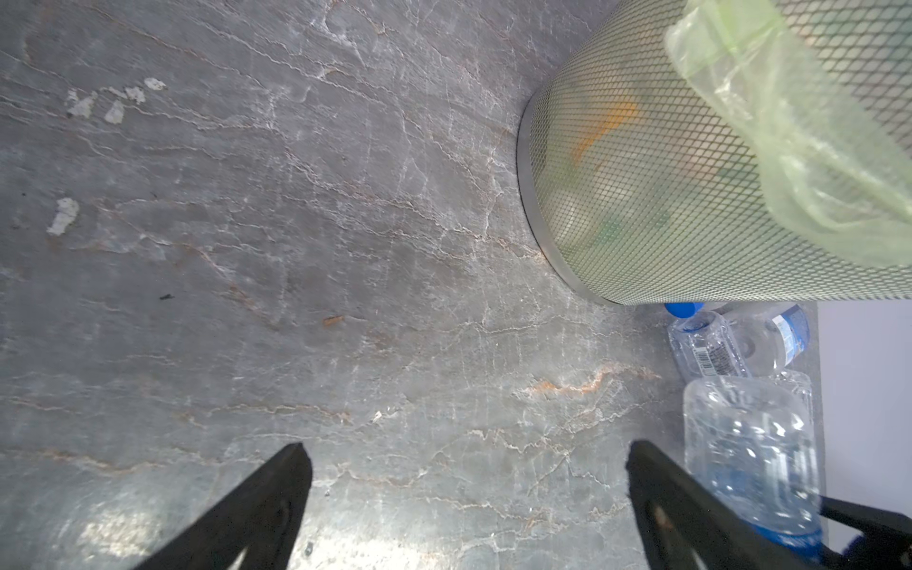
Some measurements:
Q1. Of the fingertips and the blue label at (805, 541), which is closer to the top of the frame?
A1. The fingertips.

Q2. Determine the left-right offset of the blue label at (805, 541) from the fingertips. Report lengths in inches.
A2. Right by 9.2 in.

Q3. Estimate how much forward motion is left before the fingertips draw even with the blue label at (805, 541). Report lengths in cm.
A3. 5.5 cm.

